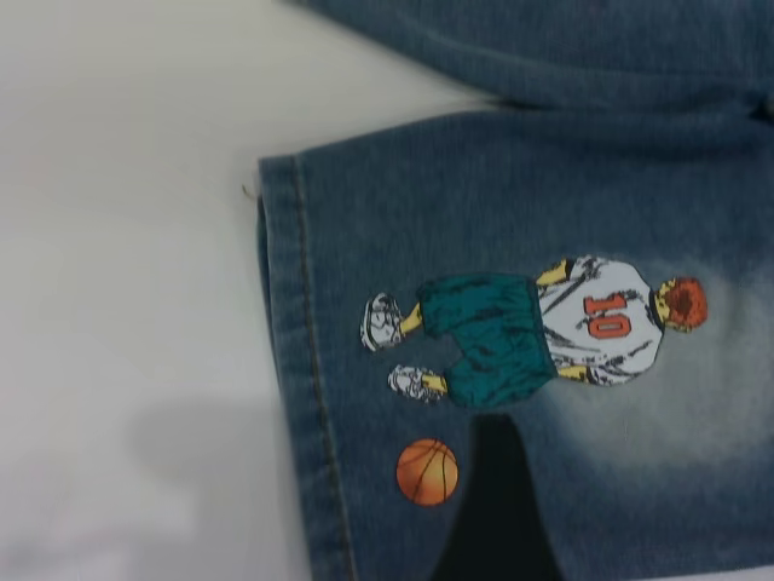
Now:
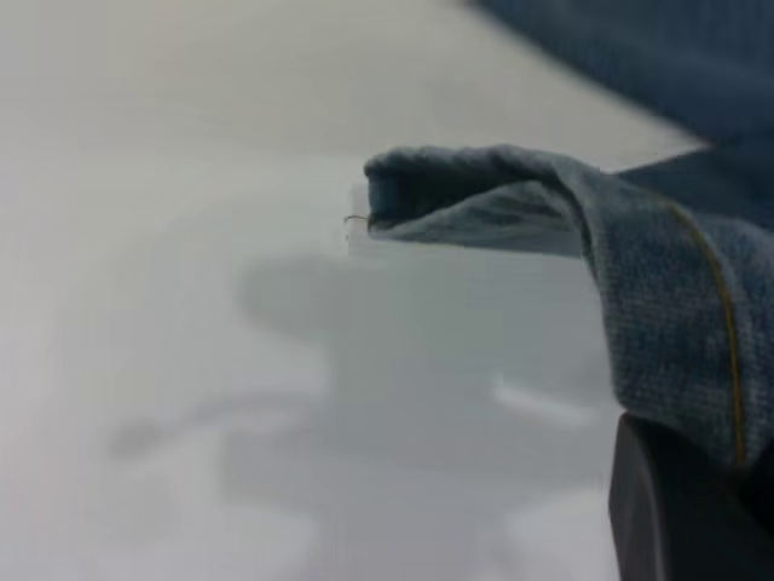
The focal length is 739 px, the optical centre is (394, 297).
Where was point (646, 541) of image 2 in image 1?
on the gripper
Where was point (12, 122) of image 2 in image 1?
[3, 40]
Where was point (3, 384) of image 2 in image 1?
out of view
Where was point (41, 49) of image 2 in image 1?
out of view
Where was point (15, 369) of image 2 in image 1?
out of view
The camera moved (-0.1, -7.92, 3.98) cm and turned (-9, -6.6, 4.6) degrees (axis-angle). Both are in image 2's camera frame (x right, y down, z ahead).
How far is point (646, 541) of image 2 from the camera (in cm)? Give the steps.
In image 1: it moves with the camera, so can't triangulate
Depth by eye ≈ 9.1 cm
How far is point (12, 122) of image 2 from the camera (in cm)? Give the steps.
In image 1: (3, 40)
Lens distortion: small
Corrected for the turn = (3, 40) rotated by (9, 6.6, -4.6) degrees = (61, -50)
Disparity in y = -50 - 122 = -172 px
Pixels from centre = -50 - 297 = -347 px
Depth = (focal length × move down - pixels from centre × move ahead) / disparity = (739 × (-7.92) - (-347) × 3.98) / (-172) = (-5852.88 - (-1381.06)) / (-172) = -4471.82 / (-172) = 26.0 cm
